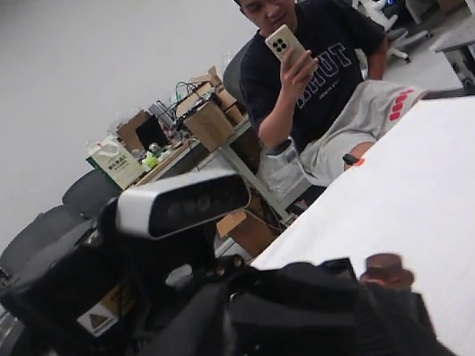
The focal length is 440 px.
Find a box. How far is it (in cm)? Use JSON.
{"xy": [208, 125], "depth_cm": 217.4}
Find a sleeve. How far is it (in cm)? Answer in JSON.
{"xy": [366, 33], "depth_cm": 149.7}
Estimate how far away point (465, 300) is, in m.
0.38
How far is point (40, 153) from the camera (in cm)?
328.6
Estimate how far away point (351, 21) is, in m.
1.47
